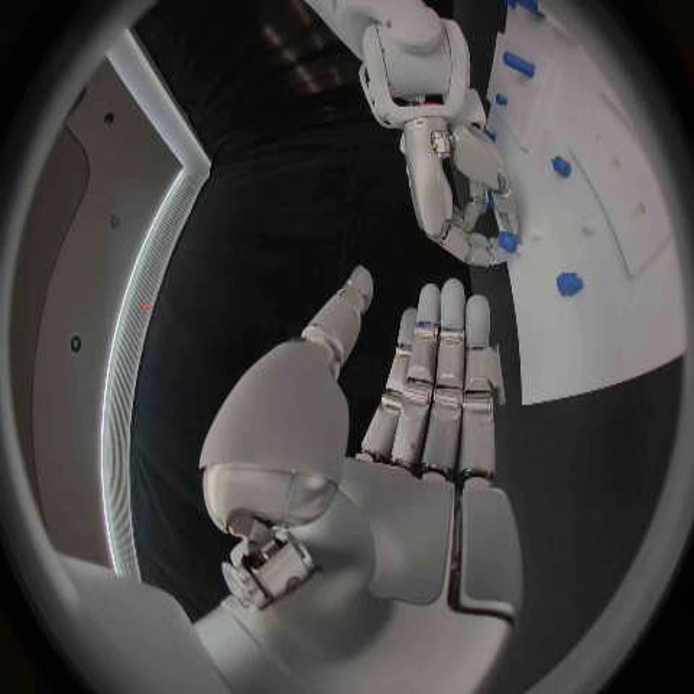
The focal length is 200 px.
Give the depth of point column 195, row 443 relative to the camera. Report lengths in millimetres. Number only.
640
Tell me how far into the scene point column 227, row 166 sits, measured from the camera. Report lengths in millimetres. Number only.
1130
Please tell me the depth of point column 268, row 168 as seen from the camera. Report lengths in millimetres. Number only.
985
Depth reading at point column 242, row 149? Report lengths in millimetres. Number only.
1119
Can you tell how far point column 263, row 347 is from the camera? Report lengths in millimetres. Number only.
680
